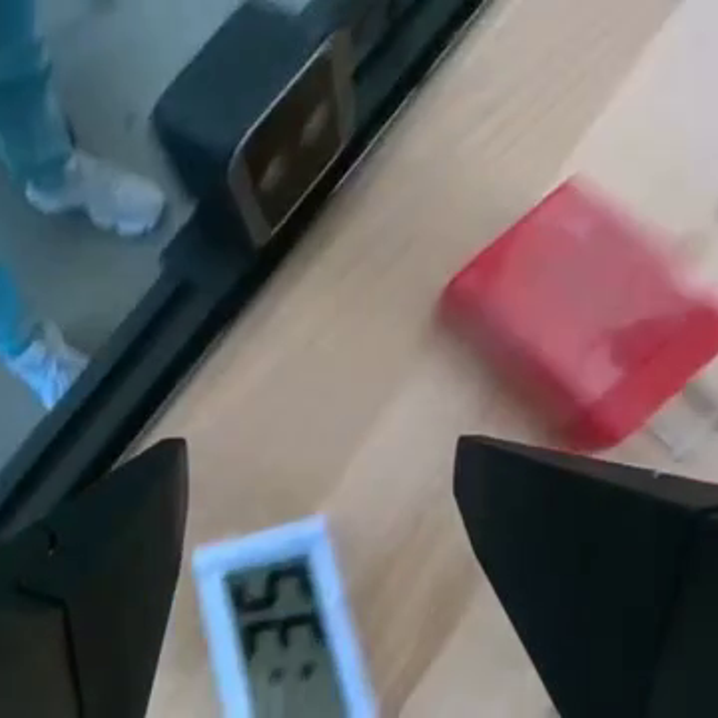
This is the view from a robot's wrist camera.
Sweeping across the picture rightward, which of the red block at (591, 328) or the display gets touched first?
the display
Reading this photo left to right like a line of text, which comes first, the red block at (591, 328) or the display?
the display
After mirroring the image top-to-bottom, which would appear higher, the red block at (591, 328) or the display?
the display
